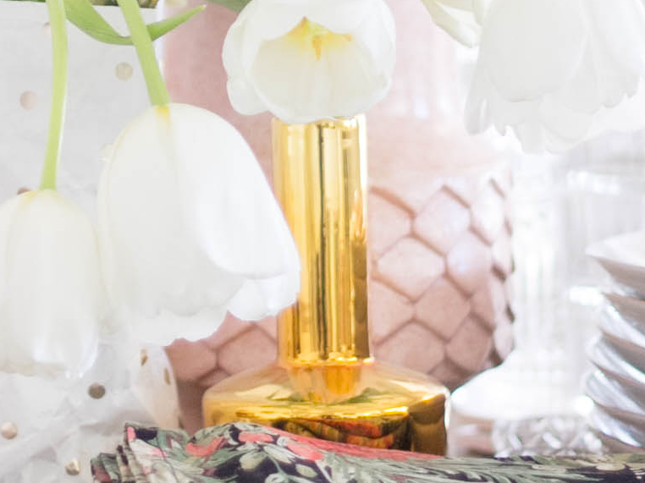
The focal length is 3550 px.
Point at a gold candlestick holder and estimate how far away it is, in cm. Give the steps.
Pixel: (330, 315)
Edge pixels: (314, 121), (342, 439)
Span in pixels = √((342 - 314)² + (439 - 121)²) = 319 px
Actual span ≈ 12.1 cm
Distance from the camera = focal length × actual span / span in pixels = 3550 × 12.1 / 319 = 134.7 cm
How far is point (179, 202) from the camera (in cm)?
116.5
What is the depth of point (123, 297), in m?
1.173
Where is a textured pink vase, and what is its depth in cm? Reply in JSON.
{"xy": [422, 103], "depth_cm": 146.2}
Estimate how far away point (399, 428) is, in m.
1.324
